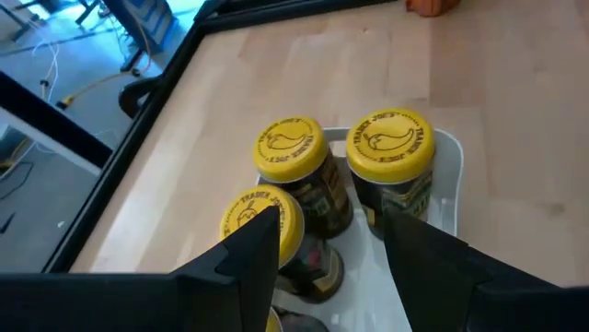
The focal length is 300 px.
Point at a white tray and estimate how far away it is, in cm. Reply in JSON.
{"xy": [363, 309], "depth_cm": 22.3}
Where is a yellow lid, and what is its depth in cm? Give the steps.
Position in the image: (389, 144)
Endpoints: (346, 145), (433, 145)
Size in the image = 433 - 346 = 87 px
Actual size ≈ 4.6 cm
Distance from the camera = focal length × actual size / size in the image = 300 × 4.6 / 87 = 15.9 cm
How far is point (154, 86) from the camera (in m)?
0.465
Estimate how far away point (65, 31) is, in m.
3.549
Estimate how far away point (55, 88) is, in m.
2.825
